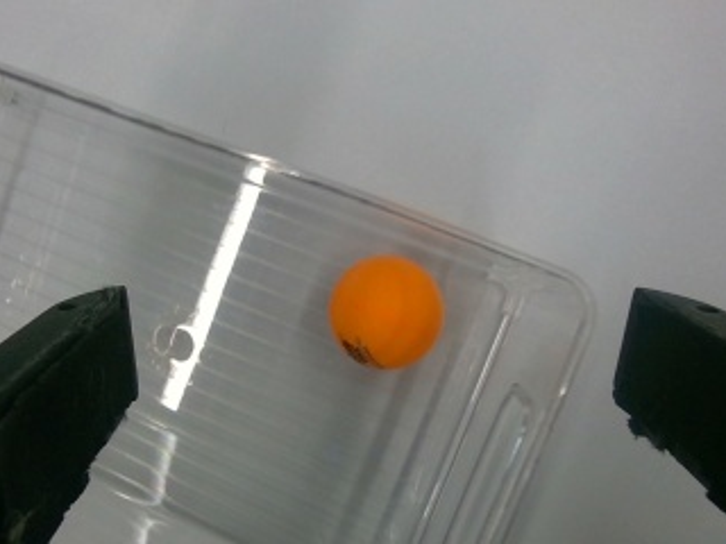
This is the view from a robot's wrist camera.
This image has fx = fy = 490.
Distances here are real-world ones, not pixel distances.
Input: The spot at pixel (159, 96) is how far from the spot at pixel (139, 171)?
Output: 1.4 inches
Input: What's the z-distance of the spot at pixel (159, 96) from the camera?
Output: 8.5 inches
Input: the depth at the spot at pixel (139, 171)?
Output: 8.5 inches
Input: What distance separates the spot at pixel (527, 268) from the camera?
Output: 7.9 inches
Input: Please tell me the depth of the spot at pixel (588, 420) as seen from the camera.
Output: 7.9 inches
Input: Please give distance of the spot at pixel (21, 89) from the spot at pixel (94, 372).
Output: 8.7 inches
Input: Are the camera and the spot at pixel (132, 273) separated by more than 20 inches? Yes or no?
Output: no
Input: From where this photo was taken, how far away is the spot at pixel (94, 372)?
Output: 2.8 inches
